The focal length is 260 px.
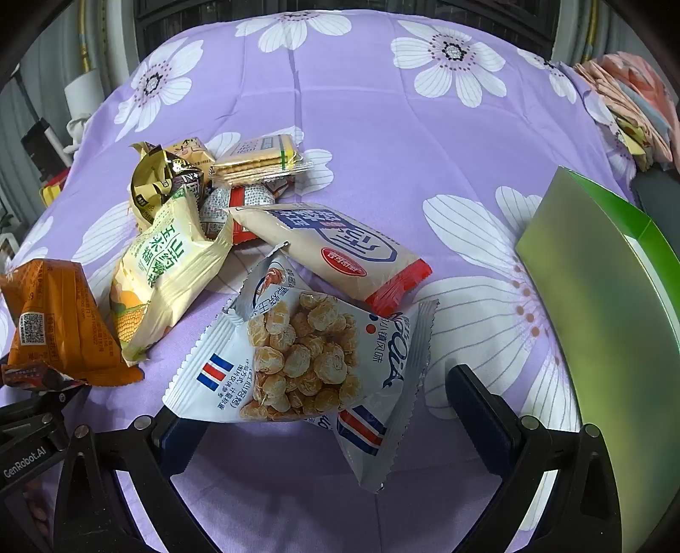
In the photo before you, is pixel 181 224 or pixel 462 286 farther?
pixel 462 286

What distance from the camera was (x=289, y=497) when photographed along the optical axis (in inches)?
2.88

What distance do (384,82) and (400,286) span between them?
393 millimetres

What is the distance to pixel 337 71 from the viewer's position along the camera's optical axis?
310 millimetres

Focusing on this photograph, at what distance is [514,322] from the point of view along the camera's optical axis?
4.63 inches

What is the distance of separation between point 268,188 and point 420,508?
0.19 m

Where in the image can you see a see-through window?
(306, 362)

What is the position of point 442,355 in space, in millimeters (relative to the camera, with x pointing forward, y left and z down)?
(107, -46, 28)

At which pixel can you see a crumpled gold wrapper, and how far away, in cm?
[155,179], 12.2 cm

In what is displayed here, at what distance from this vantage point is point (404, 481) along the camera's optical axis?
3.02 inches

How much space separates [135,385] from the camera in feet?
0.30

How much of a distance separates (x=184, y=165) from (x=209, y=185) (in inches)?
0.96

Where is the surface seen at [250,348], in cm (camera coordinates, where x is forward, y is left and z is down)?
(7.1, 2.5, 1.6)

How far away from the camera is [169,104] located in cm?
31.1

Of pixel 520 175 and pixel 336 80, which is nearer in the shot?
pixel 520 175

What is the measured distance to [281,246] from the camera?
0.10 m

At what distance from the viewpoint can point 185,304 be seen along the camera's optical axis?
0.11 metres

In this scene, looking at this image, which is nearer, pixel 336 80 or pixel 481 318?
pixel 481 318

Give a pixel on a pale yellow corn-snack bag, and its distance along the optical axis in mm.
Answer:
(170, 272), 99 mm

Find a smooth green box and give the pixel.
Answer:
[604, 289]
